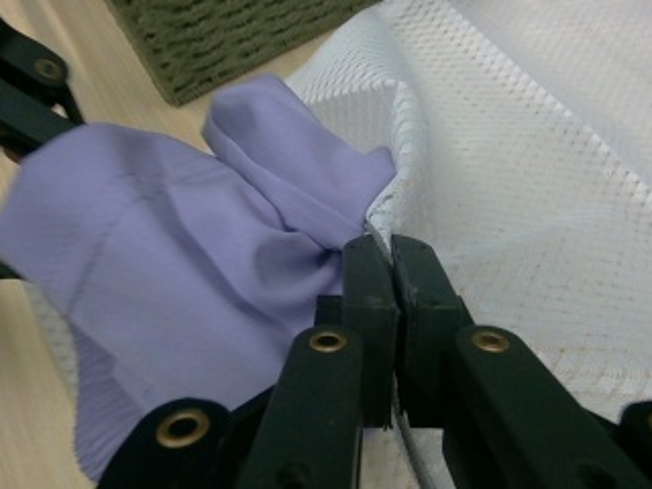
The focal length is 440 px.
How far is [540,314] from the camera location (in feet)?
0.639

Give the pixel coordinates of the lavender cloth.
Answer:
(147,253)

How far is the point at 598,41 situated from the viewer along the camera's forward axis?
275mm

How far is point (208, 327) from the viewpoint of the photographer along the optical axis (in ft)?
0.298

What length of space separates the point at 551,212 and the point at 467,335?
0.182 meters

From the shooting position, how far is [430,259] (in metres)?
0.091

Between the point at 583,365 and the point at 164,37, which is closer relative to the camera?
the point at 583,365

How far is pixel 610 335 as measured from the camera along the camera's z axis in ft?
0.628

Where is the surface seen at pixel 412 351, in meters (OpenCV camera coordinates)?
(0.015, 0.018, 0.076)

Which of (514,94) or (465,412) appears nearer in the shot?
(465,412)

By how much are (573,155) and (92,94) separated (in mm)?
310

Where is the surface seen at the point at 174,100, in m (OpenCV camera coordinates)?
(-0.098, -0.093, 0.291)

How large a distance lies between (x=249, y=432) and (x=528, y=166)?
0.224 m

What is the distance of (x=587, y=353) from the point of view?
0.614 ft

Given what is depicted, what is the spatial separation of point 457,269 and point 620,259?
83 mm

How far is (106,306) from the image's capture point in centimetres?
9.0

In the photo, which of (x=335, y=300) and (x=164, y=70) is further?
(x=164, y=70)

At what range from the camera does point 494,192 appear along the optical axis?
230 millimetres
